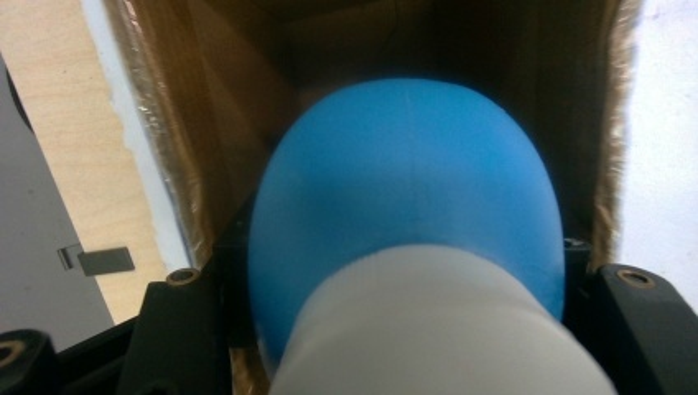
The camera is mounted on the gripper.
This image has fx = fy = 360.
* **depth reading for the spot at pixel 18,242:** 40.0 in
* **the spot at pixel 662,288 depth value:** 3.0 in
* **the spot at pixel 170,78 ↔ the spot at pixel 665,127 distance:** 11.1 in
